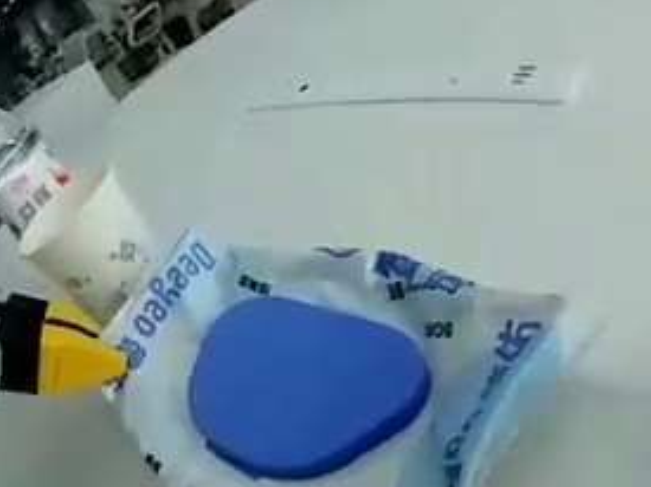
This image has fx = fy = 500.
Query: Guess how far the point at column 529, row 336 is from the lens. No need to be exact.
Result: Roughly 0.14 metres from the viewpoint.
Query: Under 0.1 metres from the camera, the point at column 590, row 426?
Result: No
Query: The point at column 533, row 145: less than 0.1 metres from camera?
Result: No
